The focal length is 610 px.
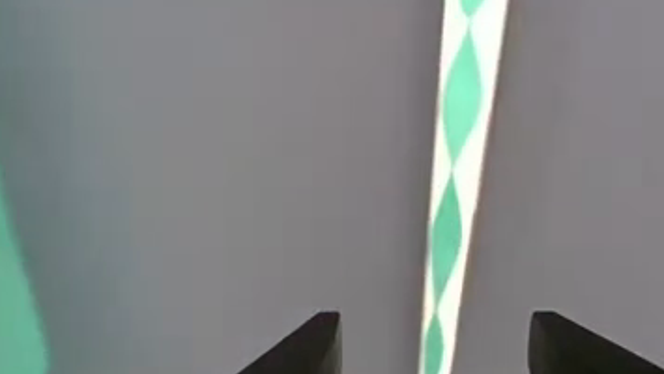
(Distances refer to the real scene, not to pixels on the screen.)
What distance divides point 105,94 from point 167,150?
2.2 centimetres

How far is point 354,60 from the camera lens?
15.9 centimetres

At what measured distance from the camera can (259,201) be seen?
6.36 inches

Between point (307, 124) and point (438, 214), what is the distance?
0.136ft

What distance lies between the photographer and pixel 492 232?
0.153m

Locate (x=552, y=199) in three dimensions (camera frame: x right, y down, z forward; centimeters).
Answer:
(5.6, 0.3, 15.1)

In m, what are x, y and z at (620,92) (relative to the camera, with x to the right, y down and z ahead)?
(0.072, -0.024, 0.148)

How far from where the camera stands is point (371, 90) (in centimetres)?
15.8

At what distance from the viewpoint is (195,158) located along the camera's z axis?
0.164 meters

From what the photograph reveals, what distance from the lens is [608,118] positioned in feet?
0.488

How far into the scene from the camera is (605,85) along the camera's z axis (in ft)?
0.489

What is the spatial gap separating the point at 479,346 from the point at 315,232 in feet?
0.172

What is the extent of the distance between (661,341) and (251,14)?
0.135 m

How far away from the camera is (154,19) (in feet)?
0.542

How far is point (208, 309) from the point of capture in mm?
162

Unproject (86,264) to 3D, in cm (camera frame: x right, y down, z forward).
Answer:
(-6.6, 2.1, 16.7)

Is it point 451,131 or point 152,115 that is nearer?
point 451,131

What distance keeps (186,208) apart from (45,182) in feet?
0.127
